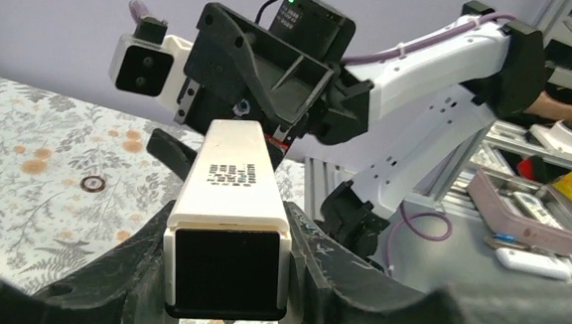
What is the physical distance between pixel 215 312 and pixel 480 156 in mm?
1263

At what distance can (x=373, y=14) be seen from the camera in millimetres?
795

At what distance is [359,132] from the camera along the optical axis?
1.463ft

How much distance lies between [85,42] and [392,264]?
72.6cm

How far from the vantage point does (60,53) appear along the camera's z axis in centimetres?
84.1

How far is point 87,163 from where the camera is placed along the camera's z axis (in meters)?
0.716

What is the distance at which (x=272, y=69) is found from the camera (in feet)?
0.946

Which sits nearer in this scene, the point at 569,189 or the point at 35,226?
the point at 35,226

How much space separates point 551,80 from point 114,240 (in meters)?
0.915

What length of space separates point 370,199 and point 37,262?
45.1 cm

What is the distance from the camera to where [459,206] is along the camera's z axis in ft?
3.238

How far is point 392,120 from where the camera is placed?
0.911 m

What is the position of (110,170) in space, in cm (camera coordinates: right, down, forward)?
(-30.7, 1.5, 71.9)

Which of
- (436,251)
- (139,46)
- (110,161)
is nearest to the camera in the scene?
(139,46)

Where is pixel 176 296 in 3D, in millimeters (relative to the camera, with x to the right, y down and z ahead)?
(-26, 31, 98)

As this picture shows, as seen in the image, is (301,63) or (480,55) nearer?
(301,63)

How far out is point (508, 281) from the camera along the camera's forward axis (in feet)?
2.687

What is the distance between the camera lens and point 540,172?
1.076 metres

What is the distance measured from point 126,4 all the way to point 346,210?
0.567m

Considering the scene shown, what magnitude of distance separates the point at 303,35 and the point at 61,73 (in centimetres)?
71.3

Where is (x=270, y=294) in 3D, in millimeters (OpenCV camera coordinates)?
(-4, 31, 101)

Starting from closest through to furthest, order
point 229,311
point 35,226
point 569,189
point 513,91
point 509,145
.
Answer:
point 229,311
point 513,91
point 35,226
point 509,145
point 569,189
